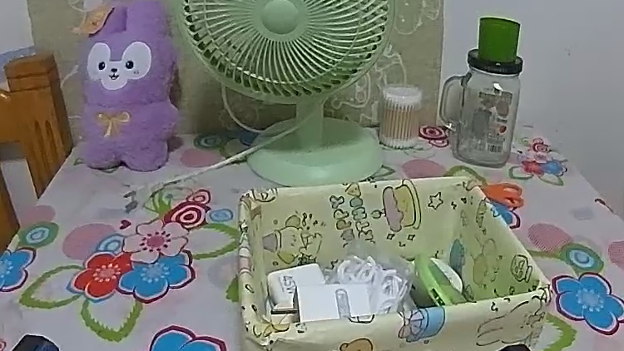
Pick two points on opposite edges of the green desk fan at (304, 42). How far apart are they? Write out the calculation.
True span ≈ 20.3 cm
Opposite edges: (184, 34), (382, 48)
Span in pixels = √((382 − 184)² + (48 − 34)²) = 198 px
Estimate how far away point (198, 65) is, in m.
0.702
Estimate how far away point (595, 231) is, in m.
0.491
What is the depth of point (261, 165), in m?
0.636
